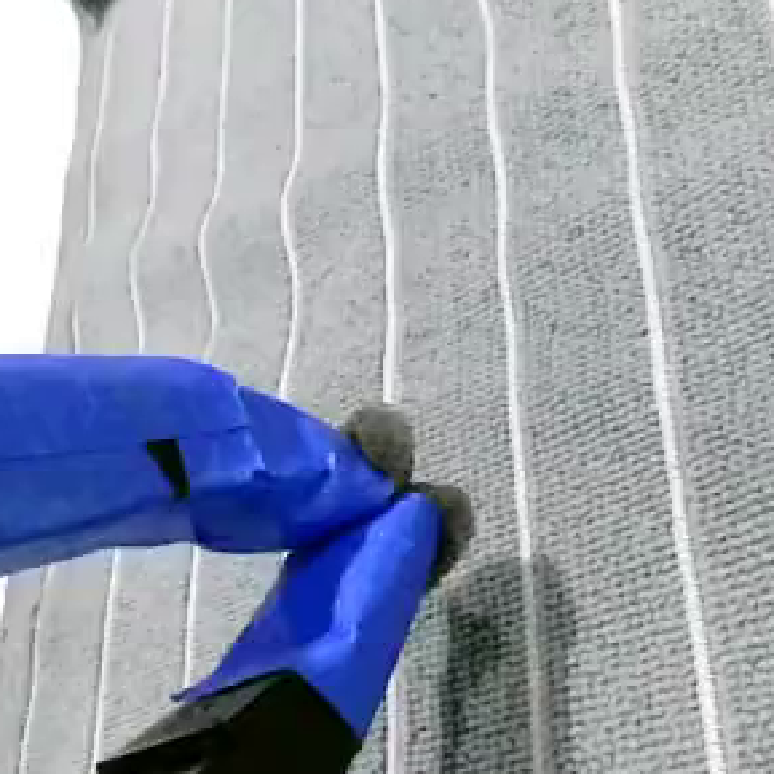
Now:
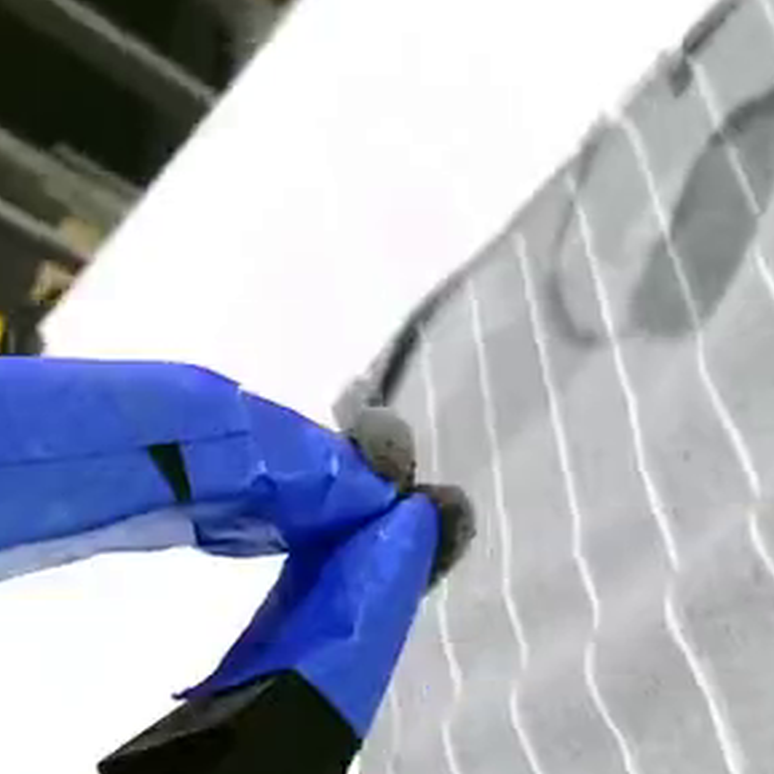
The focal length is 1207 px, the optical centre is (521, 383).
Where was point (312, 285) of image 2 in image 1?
out of view
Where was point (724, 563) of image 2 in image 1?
[441, 198]
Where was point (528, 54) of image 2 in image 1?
out of view
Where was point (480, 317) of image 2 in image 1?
out of view
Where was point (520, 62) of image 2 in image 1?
out of view
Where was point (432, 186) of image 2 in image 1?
out of view
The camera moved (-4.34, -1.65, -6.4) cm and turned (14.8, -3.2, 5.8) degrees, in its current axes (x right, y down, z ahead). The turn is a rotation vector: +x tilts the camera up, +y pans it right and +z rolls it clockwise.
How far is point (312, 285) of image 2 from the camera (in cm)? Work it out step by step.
In image 1: out of view, so can't triangulate
Depth by eye ≈ 45.1 cm
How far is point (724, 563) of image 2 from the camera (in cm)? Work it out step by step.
In image 1: (441, 198)
Lens distortion: small
Without the rotation = (441, 198) rotated by (-14.8, 3.2, -5.8) degrees = (507, 517)
Parallax in x = 507 - 724 = -217 px
Pixels from centre = 507 - 521 = -14 px
Depth = (focal length * move right - pixels from centre * move ahead) / parallax = (1207 * (-4.34) - (-14) * (-6.4)) / (-217) = (-5238.38 - 89.6) / (-217) = -5327.98 / (-217) = 24.6 cm
